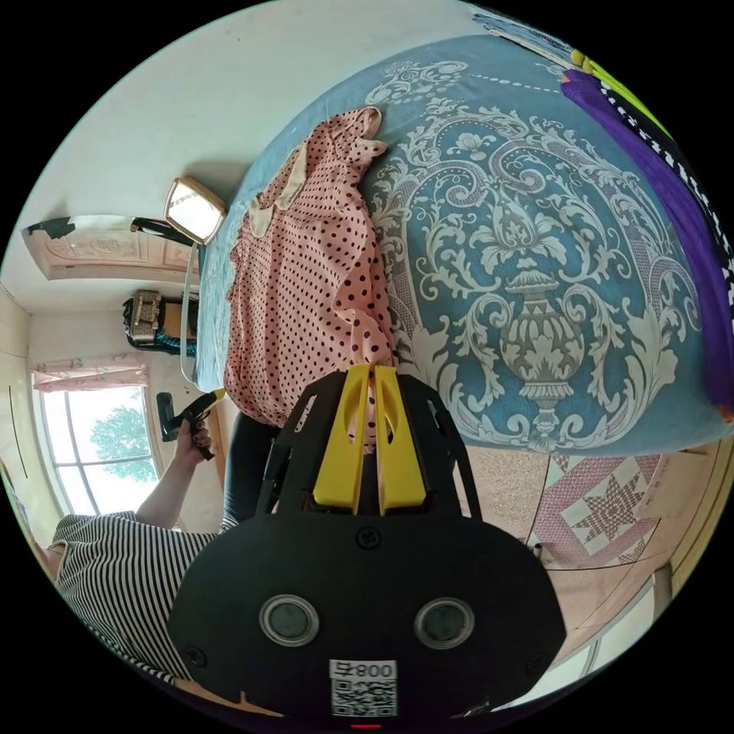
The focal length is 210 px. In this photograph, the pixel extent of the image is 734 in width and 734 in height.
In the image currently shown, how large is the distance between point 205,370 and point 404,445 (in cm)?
101.2

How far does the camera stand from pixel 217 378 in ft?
2.067

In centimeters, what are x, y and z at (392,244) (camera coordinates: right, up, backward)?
(2.4, 13.9, -20.6)

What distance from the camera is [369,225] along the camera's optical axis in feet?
0.690

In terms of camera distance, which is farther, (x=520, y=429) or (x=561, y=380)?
(x=520, y=429)

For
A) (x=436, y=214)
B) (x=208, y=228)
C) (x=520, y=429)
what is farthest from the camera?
(x=208, y=228)

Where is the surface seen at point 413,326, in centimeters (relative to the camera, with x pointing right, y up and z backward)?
(4.0, 4.3, -19.5)

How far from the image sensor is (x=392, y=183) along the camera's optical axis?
0.200 m

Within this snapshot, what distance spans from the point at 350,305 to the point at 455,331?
0.347ft

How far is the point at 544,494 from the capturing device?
1.541 ft

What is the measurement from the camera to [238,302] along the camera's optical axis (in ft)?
1.485

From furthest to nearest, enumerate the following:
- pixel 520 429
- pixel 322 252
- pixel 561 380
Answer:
pixel 322 252
pixel 520 429
pixel 561 380

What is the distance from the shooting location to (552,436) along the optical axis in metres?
0.128

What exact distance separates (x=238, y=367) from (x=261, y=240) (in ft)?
1.007

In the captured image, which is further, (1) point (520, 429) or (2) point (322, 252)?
(2) point (322, 252)

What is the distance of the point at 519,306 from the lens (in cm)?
13.7

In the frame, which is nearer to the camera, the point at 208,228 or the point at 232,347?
the point at 232,347

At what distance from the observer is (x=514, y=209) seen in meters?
0.127

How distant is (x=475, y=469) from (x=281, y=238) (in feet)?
2.716

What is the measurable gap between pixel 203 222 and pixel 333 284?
3.624ft

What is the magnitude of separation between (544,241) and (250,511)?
637mm

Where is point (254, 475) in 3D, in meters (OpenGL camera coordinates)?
(-0.265, -0.235, -0.418)

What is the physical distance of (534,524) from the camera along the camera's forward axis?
0.479 meters
